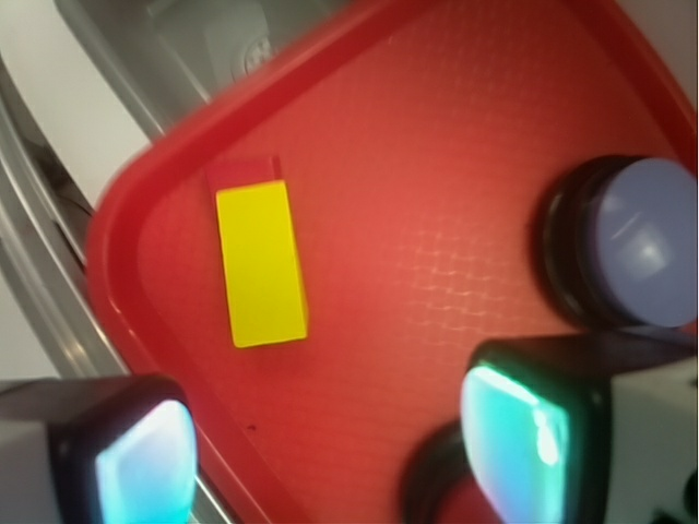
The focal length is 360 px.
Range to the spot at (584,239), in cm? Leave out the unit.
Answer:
14.1
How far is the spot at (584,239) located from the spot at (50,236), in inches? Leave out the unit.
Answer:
9.4
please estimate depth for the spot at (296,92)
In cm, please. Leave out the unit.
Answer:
17.0
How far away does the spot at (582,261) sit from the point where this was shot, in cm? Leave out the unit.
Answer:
14.3
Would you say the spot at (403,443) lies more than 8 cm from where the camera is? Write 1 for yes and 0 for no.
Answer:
1
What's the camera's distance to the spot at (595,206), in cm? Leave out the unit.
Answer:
13.8
